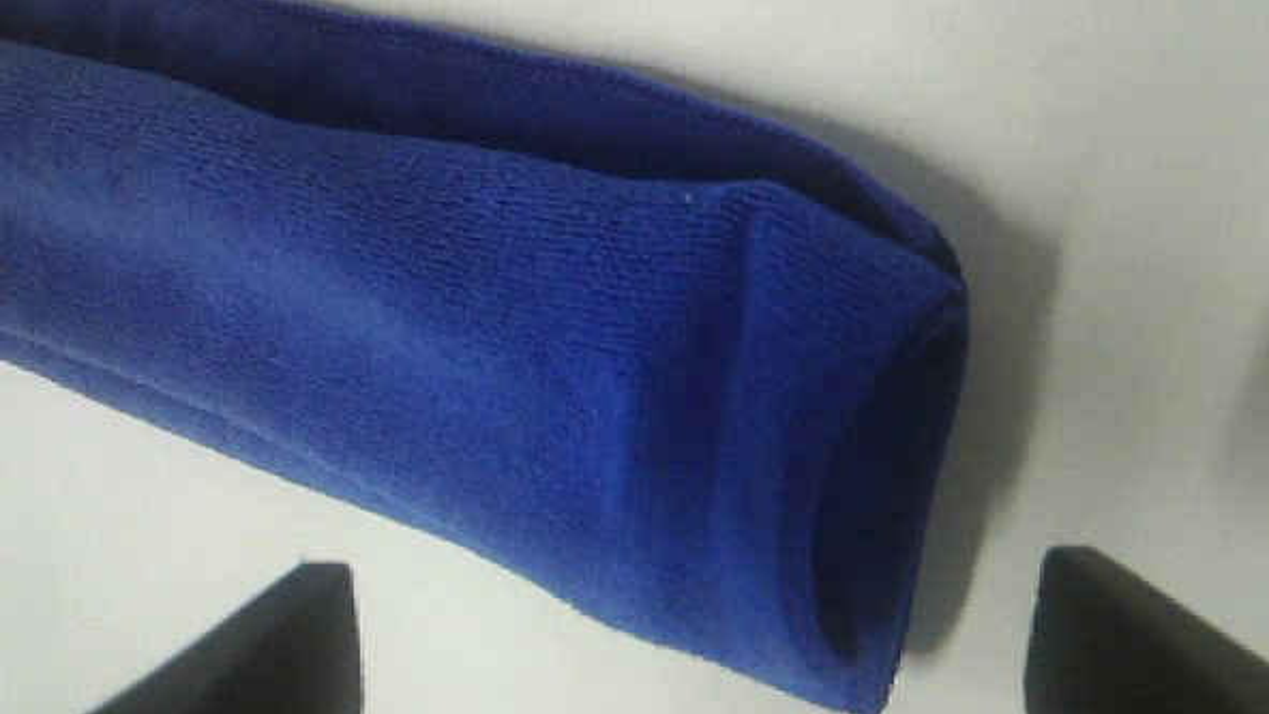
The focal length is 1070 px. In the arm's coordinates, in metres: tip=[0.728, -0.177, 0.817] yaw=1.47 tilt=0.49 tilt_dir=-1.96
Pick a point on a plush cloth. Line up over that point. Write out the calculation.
Plush cloth: pixel (569, 316)
Where the gripper would land: (787, 536)
Offset right in the picture ~ -0.033 m
Offset up in the picture ~ 0.029 m
Picture right, in the arm's axes = (cos(yaw), sin(yaw)) = (cos(1.47), sin(1.47)) = (0.101, 0.995)
Picture up, in the arm's axes = (-sin(yaw), cos(yaw)) = (-0.995, 0.101)
Move = offset right * picture right + offset up * picture up = -0.033 * (0.101, 0.995) + 0.029 * (-0.995, 0.101) = (-0.032, -0.030) m
Target = tip + move = (0.728, -0.177) + (-0.032, -0.030) = (0.696, -0.207) m
Distance to move = sqrt((-0.032)**2 + (-0.030)**2) = 0.044 m
Lined up before the move (within 0.02 m)? 0.044 >= 0.02, so no
